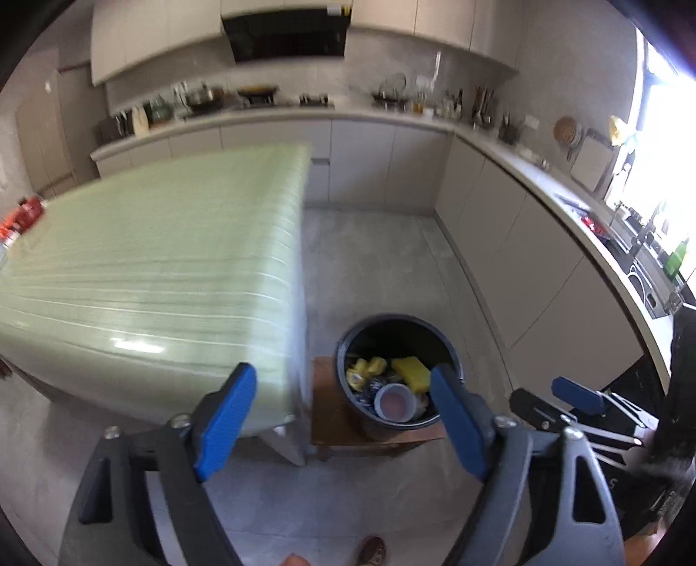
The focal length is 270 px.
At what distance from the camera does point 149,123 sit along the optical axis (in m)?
1.387

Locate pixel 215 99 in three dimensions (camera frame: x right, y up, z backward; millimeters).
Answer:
(-919, 1458, -1395)

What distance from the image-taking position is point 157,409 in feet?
0.770

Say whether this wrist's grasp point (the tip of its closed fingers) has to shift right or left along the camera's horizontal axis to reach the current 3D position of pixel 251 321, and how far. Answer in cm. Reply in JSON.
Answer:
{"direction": "left", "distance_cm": 9.6}

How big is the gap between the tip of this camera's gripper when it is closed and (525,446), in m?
0.094

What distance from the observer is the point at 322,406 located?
63.4 cm

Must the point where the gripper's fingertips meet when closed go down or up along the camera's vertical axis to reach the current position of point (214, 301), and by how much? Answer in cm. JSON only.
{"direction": "up", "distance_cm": 2.9}

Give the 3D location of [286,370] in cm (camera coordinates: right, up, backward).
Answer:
(-5.2, -7.1, -24.8)

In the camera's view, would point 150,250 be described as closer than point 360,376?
Yes

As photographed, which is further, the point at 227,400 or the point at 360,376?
the point at 360,376

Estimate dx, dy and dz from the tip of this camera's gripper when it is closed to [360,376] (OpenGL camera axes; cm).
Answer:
(4.8, -15.1, -46.5)

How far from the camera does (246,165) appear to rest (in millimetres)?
575

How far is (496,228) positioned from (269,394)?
1.405 meters

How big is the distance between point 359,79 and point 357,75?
0.042 m

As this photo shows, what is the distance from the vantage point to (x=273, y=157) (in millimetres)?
610

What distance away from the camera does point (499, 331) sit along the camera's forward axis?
48.10 inches

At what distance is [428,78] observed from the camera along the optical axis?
1.523m

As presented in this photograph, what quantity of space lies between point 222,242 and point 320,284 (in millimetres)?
1104

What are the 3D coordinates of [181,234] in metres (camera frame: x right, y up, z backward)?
(-0.268, 0.104, -0.382)

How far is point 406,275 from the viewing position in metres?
1.557

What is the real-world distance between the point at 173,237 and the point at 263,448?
0.867m

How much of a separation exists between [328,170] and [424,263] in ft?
3.016

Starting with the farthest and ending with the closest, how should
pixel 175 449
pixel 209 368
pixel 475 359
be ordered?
pixel 475 359, pixel 209 368, pixel 175 449

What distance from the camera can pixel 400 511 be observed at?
2.438 feet

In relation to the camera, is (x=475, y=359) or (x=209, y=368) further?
(x=475, y=359)

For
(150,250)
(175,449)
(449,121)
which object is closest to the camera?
(175,449)

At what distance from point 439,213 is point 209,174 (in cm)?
176.1
